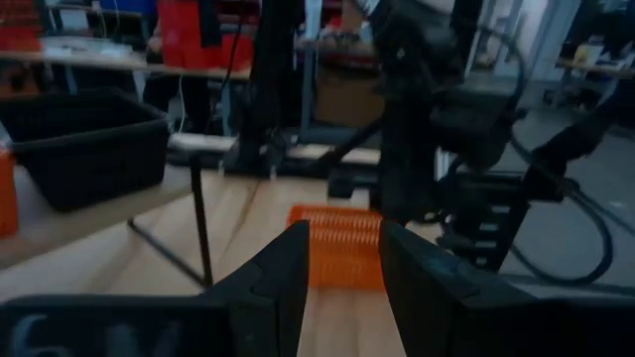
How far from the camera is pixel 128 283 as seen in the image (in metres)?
0.368

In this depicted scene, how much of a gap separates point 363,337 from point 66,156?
31.3cm

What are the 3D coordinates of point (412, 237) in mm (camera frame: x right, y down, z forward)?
(26, 16, 90)

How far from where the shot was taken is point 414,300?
7.8 cm

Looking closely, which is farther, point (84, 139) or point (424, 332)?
point (84, 139)

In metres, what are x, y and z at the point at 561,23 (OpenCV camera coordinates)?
(3.253, -2.129, 4.277)

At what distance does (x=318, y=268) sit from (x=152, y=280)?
197 millimetres

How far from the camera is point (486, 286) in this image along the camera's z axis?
0.063 m

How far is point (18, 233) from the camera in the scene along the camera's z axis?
24.1 cm

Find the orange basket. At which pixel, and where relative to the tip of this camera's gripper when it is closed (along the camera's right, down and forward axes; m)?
(337,243), offset (0.012, 0.055, 0.274)

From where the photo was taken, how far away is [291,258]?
0.076m

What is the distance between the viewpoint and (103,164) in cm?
26.0

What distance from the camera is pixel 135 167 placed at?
28.1 cm

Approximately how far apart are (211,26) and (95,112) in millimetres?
2067

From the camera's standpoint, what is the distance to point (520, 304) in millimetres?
46

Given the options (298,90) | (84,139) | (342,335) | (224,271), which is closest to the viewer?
(84,139)

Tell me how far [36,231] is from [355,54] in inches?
84.32

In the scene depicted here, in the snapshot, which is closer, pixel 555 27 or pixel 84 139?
pixel 84 139
